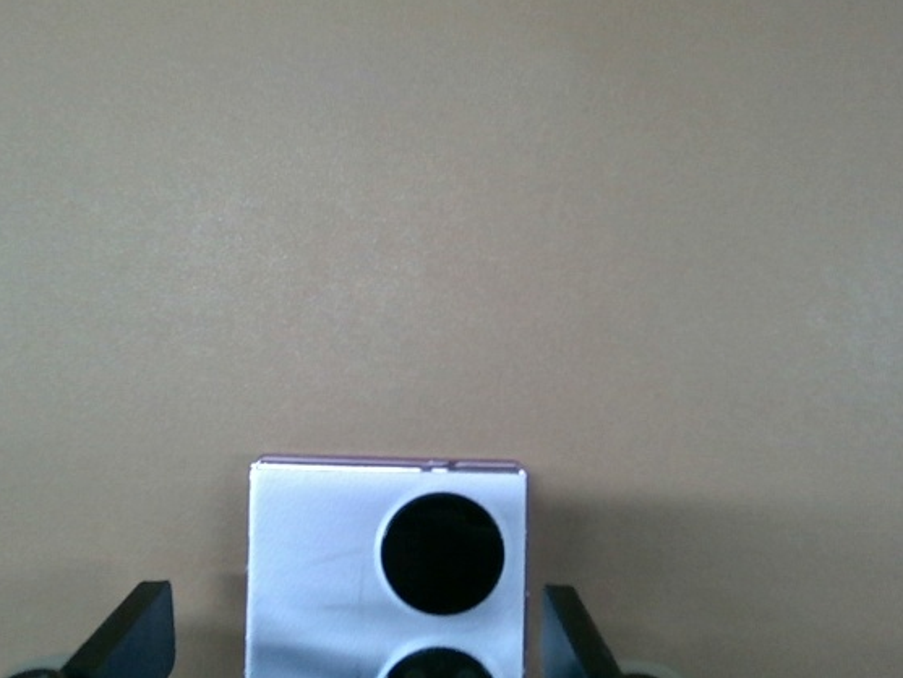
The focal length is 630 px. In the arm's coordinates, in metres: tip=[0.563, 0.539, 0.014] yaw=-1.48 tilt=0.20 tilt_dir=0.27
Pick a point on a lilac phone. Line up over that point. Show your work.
Lilac phone: at (386, 607)
Where the gripper would land: (363, 600)
Error right in the picture ≈ 0.006 m
Error up in the picture ≈ 0.001 m
Picture right, in the arm's axes = (cos(yaw), sin(yaw)) = (cos(-1.48), sin(-1.48)) = (0.091, -0.996)
Picture up, in the arm's axes = (-sin(yaw), cos(yaw)) = (0.996, 0.091)
Move = error right × picture right + error up × picture up = 0.006 × (0.091, -0.996) + 0.001 × (0.996, 0.091) = (0.002, -0.006) m
New position = tip + move = (0.563, 0.539) + (0.002, -0.006) = (0.565, 0.533) m
Distance to move = √(0.002² + (-0.006)²) = 0.006 m
Lined up before moving (within 0.02 m)? 0.006 < 0.02, so yes
